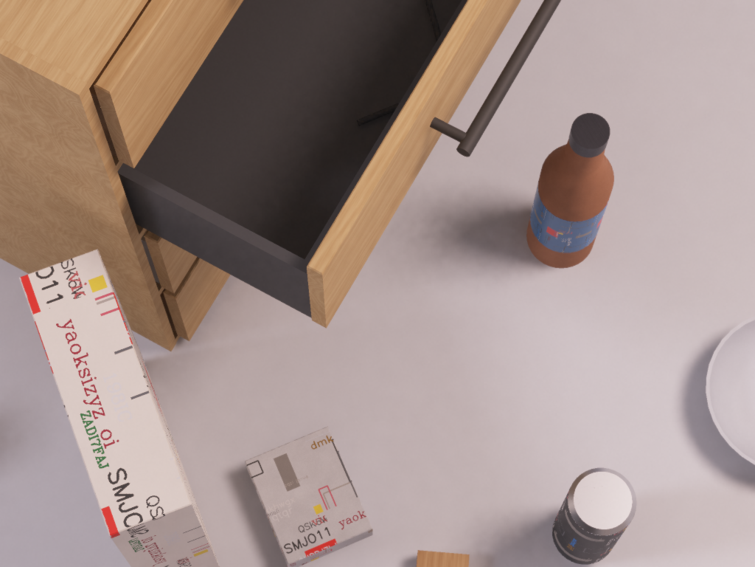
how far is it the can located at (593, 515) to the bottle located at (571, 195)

26 cm

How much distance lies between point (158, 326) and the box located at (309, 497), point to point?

19 cm

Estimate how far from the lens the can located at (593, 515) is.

138 cm

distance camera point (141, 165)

133 cm

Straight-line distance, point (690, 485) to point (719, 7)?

45 cm

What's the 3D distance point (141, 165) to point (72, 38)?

26 cm

